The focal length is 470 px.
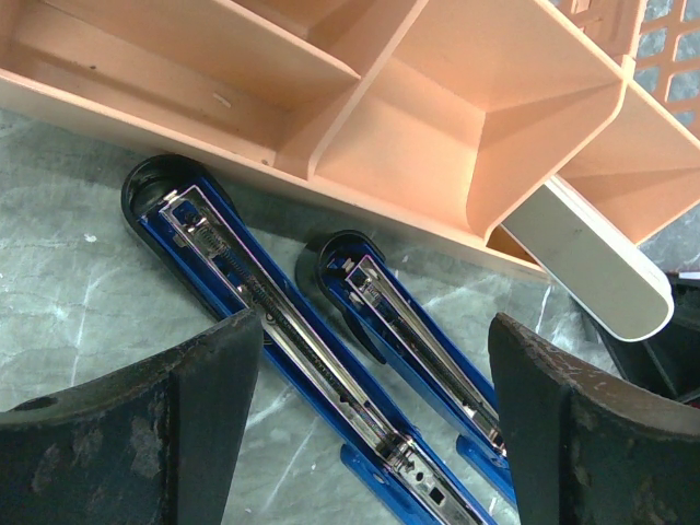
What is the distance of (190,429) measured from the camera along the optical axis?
0.101 m

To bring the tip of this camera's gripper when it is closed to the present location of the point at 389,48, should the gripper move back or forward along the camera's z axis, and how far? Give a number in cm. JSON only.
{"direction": "back", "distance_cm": 2.8}

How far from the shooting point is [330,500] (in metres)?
0.208

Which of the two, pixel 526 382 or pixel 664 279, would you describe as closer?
pixel 526 382

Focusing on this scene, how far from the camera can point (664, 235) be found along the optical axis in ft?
1.116

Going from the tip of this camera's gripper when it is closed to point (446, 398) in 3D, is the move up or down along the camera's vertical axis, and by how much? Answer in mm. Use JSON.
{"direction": "down", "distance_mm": 42}

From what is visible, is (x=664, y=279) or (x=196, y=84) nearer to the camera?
(x=196, y=84)

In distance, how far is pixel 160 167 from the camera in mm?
155

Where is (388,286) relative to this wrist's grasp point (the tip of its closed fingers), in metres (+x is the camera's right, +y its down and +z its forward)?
(0.009, -0.009, 0.042)

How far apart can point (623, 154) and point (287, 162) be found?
0.151 meters

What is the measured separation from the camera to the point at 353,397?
0.183 m

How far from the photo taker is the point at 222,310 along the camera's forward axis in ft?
0.539

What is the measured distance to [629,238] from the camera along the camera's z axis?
0.704 feet

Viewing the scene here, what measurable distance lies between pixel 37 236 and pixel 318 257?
0.090 meters

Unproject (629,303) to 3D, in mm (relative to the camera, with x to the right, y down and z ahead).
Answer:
(116, 17, 185)

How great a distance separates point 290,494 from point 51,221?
0.135 metres

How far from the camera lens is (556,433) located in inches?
3.33

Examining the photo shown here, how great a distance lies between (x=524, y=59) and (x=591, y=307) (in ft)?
0.351

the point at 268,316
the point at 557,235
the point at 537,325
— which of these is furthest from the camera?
the point at 537,325

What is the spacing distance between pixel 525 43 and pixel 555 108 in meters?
0.034

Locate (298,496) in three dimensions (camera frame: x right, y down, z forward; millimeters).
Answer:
(-21, 98, 199)

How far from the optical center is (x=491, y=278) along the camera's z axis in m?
0.248

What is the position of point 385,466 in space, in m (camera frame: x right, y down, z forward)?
(0.015, 0.084, 0.193)

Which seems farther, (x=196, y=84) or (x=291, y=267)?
(x=291, y=267)

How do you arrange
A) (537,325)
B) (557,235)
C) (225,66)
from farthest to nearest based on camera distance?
(537,325) → (557,235) → (225,66)

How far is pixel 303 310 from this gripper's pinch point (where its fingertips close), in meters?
0.037

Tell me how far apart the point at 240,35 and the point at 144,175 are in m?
0.057
